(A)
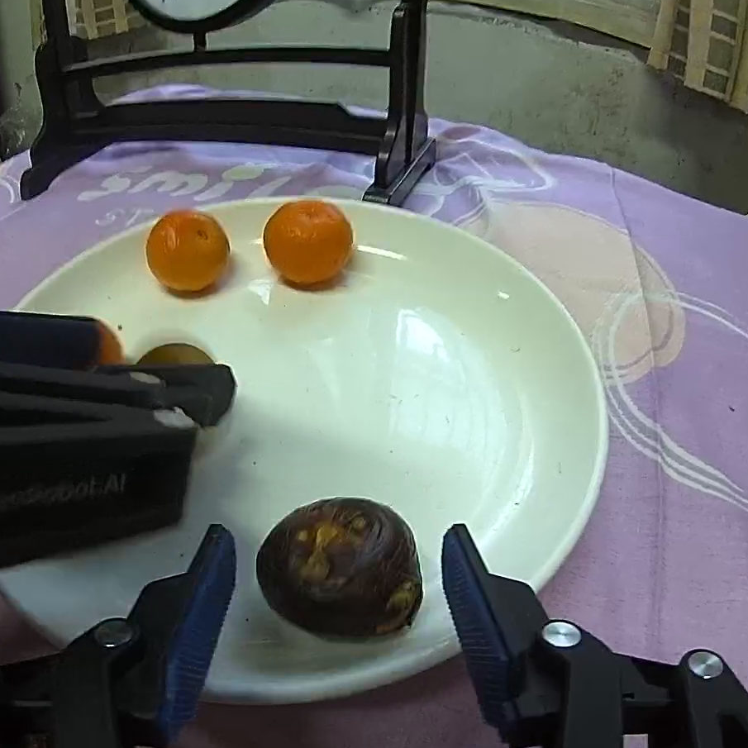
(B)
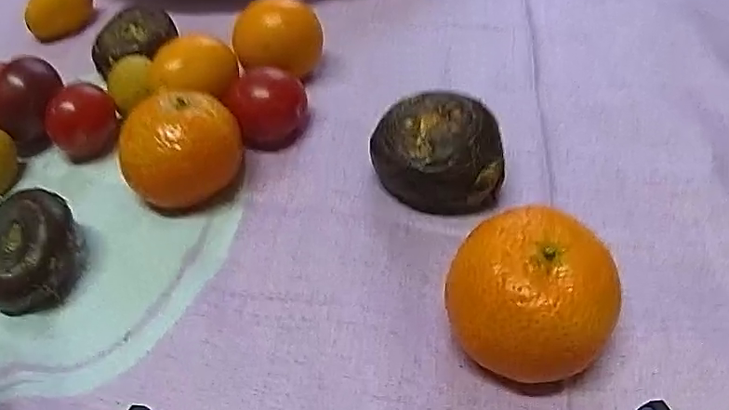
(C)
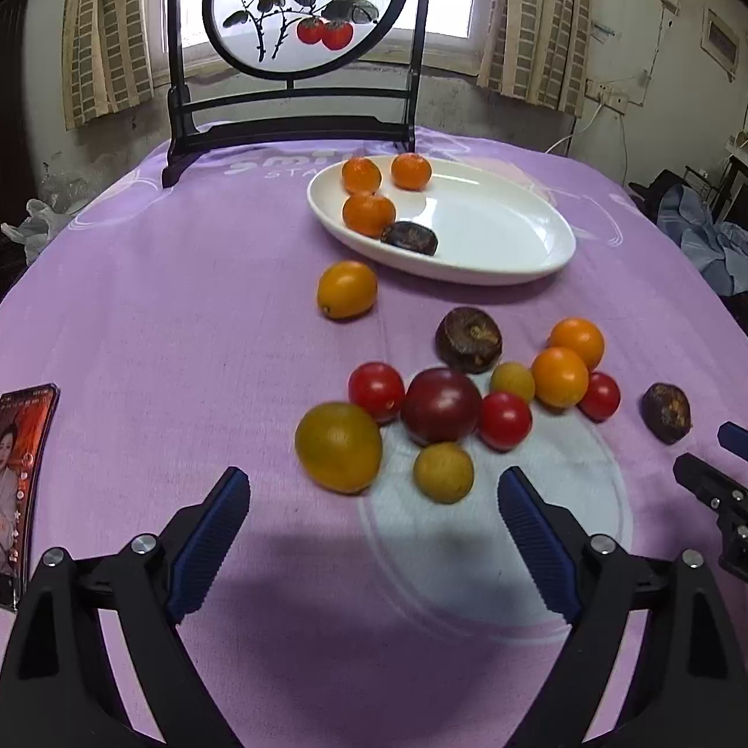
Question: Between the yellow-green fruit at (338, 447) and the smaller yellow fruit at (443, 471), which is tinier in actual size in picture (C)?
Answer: The smaller yellow fruit

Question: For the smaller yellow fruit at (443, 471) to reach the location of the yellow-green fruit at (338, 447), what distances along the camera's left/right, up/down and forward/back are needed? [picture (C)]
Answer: Left by 4.5 centimeters, up by 1.2 centimeters and back by 0.6 centimeters

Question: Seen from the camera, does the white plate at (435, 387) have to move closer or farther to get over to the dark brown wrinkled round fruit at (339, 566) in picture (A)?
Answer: Closer

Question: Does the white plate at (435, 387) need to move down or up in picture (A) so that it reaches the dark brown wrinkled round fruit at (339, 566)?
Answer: Down

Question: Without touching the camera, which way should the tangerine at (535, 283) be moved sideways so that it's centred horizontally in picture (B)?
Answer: Left

